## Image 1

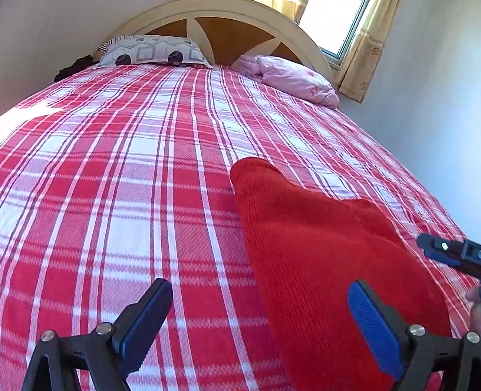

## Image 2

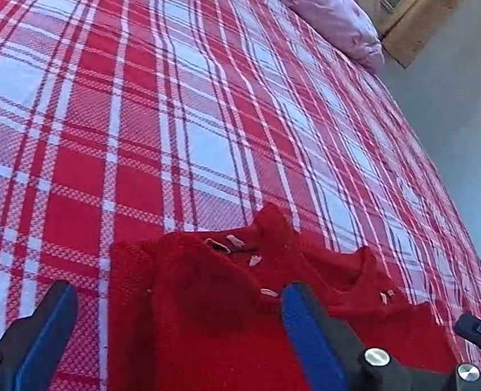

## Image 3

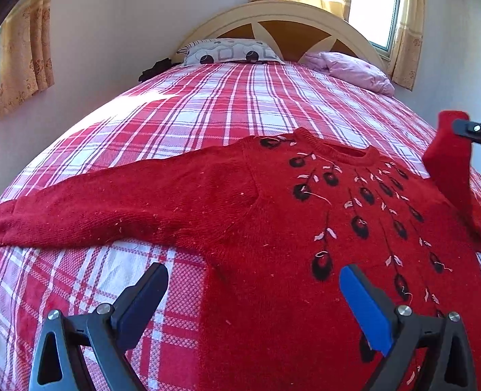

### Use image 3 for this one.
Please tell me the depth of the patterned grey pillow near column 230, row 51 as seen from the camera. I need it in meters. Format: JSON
{"estimate_m": 0.980}

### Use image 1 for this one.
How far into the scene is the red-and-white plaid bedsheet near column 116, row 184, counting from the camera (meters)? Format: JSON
{"estimate_m": 0.232}

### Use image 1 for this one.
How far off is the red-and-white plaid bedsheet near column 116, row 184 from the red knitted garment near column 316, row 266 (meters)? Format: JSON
{"estimate_m": 0.222}

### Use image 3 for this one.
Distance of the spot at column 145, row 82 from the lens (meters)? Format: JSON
{"estimate_m": 0.690}

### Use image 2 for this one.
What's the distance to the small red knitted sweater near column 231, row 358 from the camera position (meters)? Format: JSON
{"estimate_m": 0.172}

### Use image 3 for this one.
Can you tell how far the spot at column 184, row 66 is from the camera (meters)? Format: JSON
{"estimate_m": 0.952}

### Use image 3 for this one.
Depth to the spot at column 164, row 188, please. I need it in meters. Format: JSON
{"estimate_m": 0.219}

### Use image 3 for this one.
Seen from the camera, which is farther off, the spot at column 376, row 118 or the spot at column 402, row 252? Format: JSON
{"estimate": "spot at column 376, row 118"}

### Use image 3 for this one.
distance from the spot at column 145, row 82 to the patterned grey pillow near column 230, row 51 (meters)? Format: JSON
{"estimate_m": 0.567}

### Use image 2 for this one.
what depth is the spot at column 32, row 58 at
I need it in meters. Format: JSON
{"estimate_m": 0.223}

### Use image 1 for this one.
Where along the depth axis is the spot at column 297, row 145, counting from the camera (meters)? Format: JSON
{"estimate_m": 0.489}

